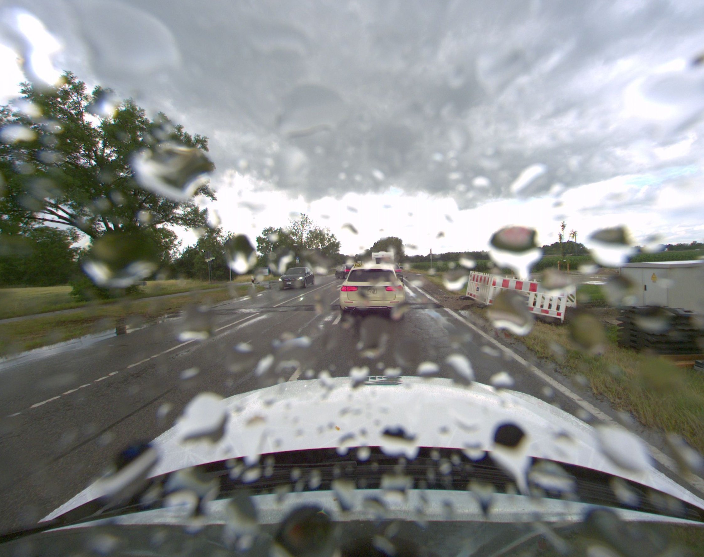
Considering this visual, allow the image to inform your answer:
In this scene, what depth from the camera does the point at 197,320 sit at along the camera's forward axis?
953 centimetres

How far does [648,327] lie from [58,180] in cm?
2107

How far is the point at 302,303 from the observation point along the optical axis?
12.3m

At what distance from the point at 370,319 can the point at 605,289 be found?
15.4 metres

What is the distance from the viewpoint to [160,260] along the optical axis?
63533 mm

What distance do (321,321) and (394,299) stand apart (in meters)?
2.03

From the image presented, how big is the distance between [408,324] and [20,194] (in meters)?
19.1

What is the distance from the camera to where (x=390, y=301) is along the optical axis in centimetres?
776

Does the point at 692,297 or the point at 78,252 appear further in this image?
the point at 78,252

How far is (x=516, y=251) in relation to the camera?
21.4 m

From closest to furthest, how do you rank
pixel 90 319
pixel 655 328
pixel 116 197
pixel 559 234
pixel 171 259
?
pixel 655 328
pixel 90 319
pixel 559 234
pixel 116 197
pixel 171 259

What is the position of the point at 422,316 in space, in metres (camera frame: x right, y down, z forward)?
(1.99, 1.03, 8.48)

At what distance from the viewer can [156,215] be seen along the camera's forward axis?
22.2 m

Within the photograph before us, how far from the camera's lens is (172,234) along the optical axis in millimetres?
27537

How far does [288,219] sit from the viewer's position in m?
60.8

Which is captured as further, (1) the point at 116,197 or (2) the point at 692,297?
(1) the point at 116,197

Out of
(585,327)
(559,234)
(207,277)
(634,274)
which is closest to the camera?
(585,327)

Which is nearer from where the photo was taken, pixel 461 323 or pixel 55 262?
pixel 461 323

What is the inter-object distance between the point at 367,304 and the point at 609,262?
49.6 meters

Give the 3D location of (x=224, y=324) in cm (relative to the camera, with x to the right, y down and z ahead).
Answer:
(-338, 119, 856)

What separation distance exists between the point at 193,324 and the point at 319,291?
339 inches

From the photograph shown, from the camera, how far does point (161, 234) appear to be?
26.9 m

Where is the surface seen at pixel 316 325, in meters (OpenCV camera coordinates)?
(-0.86, 1.14, 7.73)
